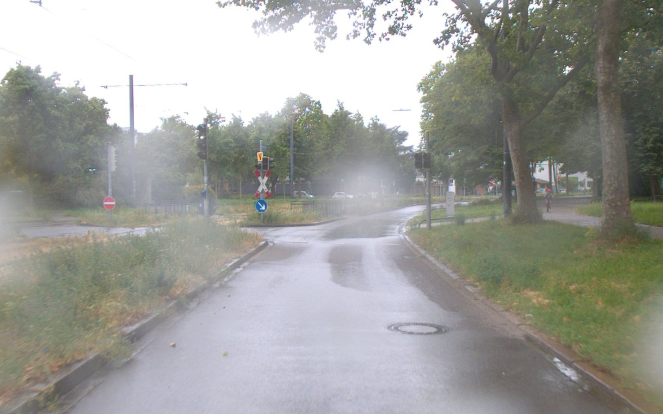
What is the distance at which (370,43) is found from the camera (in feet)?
76.0

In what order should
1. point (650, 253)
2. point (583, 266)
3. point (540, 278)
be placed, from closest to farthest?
point (540, 278)
point (583, 266)
point (650, 253)

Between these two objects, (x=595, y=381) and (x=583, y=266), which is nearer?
(x=595, y=381)

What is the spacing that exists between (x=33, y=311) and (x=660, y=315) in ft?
22.0

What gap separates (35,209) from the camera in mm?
52388

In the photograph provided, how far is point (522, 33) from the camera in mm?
23143

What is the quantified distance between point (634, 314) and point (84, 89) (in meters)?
57.3

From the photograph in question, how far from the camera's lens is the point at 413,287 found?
41.1ft

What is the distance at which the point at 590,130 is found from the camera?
4880cm

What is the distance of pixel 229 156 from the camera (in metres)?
56.4

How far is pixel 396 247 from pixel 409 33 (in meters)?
6.85

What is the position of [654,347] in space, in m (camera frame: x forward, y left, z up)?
(6.91, -3.02, -1.25)

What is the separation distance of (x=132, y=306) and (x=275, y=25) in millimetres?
12006

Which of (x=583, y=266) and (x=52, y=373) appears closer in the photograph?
(x=52, y=373)

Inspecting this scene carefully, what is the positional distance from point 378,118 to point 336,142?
48.1ft

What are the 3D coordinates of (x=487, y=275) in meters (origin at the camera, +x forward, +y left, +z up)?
(11.85, -2.49, -1.04)

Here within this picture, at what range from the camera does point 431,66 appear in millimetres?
76565

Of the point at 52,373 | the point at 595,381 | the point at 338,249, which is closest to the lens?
the point at 52,373

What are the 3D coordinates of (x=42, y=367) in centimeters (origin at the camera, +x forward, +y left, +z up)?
(594, 227, -120)

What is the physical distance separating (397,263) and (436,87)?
5910cm

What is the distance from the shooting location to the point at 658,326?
777 centimetres

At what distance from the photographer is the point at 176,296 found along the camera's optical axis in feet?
32.9

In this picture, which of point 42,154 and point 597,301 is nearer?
point 597,301
